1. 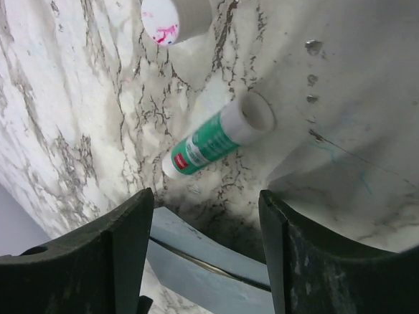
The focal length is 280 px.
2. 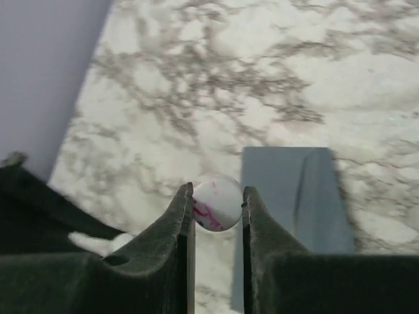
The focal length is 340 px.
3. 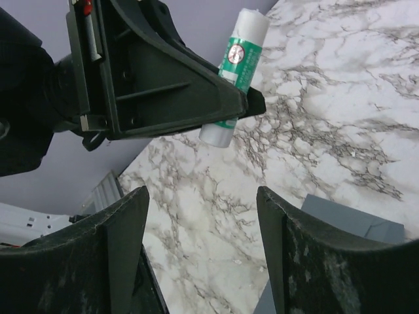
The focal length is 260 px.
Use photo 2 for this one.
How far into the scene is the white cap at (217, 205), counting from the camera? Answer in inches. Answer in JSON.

{"value_in": 5.0}

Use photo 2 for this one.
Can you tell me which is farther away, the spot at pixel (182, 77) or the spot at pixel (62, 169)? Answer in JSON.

{"value": "spot at pixel (62, 169)"}

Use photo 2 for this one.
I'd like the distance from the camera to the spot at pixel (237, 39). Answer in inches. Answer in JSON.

{"value_in": 20.5}

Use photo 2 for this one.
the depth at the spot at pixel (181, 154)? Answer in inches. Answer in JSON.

{"value_in": 22.1}

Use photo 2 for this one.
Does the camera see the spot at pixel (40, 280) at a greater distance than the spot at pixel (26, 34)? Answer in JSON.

{"value": false}

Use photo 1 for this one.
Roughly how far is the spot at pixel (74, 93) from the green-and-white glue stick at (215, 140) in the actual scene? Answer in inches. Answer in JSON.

{"value_in": 5.8}

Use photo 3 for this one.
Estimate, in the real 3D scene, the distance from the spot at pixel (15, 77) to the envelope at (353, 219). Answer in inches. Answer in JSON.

{"value_in": 15.7}

